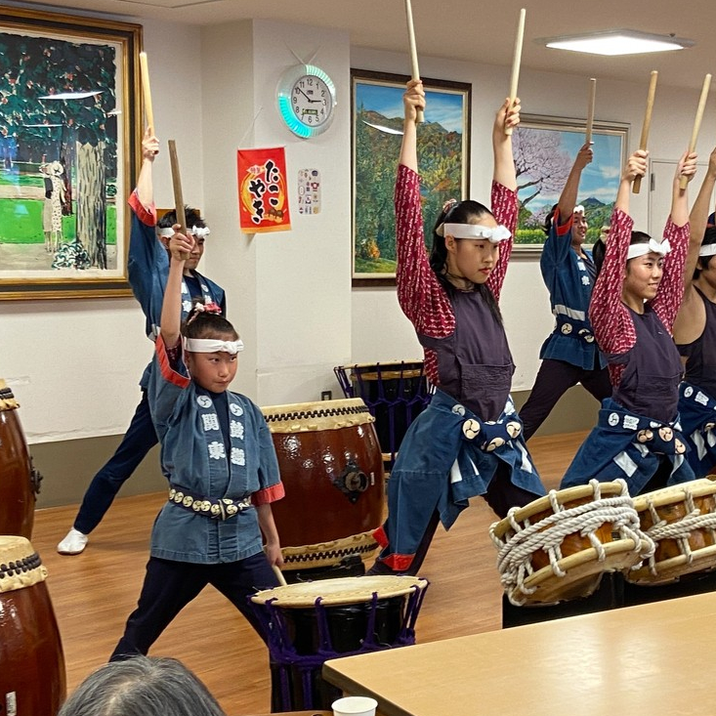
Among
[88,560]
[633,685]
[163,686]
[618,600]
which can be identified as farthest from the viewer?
[88,560]

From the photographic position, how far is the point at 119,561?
5630 mm

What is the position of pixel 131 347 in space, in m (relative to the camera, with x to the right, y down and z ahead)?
(-1.17, -0.06, 7.06)

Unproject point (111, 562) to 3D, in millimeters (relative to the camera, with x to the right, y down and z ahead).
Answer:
(-1014, 842, 5615)

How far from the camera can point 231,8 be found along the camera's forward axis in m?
6.56

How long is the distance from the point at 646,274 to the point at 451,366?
795 millimetres

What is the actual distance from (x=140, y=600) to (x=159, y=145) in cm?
377

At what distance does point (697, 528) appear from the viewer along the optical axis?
2923mm

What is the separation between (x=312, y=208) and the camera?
7.25m

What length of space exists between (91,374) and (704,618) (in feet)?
16.2

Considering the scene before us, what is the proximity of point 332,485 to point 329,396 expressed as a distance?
2.59 m

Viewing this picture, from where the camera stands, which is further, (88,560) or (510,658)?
(88,560)

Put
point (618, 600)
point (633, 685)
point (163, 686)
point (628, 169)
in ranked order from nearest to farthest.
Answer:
1. point (163, 686)
2. point (633, 685)
3. point (618, 600)
4. point (628, 169)

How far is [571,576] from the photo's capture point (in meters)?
2.79

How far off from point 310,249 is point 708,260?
2.86 meters

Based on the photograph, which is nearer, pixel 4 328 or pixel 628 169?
pixel 628 169

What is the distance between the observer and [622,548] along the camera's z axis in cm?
274

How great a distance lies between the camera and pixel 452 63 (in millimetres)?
8381

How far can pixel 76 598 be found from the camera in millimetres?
5021

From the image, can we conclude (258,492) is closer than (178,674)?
No

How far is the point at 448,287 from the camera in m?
3.97

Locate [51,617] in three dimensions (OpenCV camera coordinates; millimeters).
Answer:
(-610, 517, 2709)

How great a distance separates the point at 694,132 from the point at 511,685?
2.36 metres
